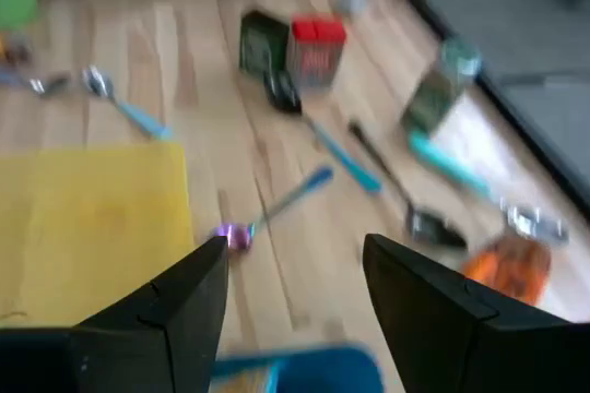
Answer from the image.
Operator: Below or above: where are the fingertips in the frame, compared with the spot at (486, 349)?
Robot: above
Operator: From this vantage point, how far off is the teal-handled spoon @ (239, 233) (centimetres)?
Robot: 33.7
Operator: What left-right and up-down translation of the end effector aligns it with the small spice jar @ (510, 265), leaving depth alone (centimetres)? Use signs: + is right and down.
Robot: [+21.3, +12.2]
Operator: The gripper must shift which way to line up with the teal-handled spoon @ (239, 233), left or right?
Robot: left
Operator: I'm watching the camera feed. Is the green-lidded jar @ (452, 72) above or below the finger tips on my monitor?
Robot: above
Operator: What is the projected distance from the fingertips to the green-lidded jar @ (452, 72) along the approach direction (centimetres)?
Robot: 29.7
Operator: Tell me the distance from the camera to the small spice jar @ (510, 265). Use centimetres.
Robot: 32.9
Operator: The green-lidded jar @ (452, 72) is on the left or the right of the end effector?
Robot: right
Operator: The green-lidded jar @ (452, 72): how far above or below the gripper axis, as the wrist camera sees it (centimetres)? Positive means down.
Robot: -4.5
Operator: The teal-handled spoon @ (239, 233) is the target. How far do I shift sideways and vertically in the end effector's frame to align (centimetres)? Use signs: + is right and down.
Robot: [-4.0, +9.6]
